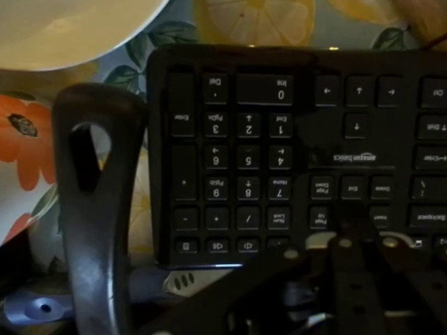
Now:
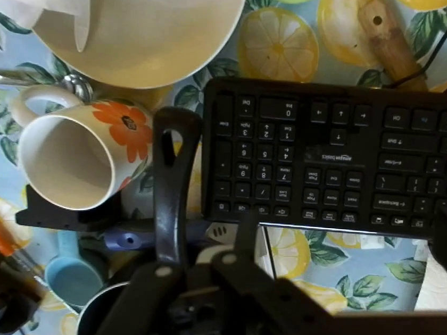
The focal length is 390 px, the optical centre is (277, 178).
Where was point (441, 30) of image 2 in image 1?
out of view
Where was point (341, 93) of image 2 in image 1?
[358, 60]
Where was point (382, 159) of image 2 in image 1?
[420, 154]
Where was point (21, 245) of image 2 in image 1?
out of view
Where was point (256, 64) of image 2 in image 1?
[224, 28]
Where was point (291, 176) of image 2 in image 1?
[290, 190]
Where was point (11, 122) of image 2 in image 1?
out of view
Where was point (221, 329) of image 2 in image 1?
on the gripper
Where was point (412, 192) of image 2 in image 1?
out of view
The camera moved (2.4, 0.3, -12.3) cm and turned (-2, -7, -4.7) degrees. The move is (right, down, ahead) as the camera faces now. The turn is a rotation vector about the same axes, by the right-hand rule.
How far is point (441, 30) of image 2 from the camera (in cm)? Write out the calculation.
In image 1: out of view, so can't triangulate
Depth ≈ 34.1 cm
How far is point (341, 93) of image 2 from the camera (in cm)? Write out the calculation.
In image 1: (358, 60)
Lens distortion: small
With the camera's turn undone = (358, 60) rotated by (2, 7, 4.7) degrees = (421, 50)
Parallax in x = 421 - 341 = 80 px
Pixels from centre = 421 - 277 = 144 px
Depth = (focal length * move right - pixels from centre * move ahead) / parallax = (390 * 2.4 - 144 * (-12.3)) / 80 = (936 - (-1771.2)) / 80 = 2707.2 / 80 = 33.8 cm
